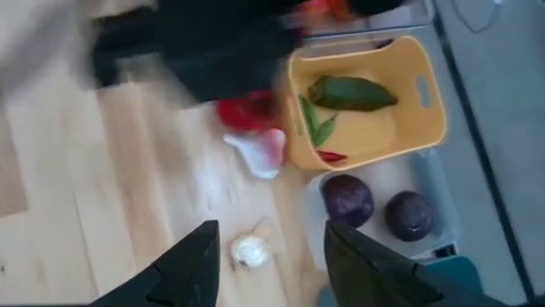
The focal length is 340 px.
From the lens, the garlic bulb located at column 249, row 249 is about 0.367 metres away.
Counting only the direction the gripper points, the red tomato located at column 244, row 112 is ahead of the jaw tips by 0.273 metres.
Lining the jaws up with the garlic bulb located at column 249, row 249 requires a translation of 0.003 metres to the left and 0.144 metres down.
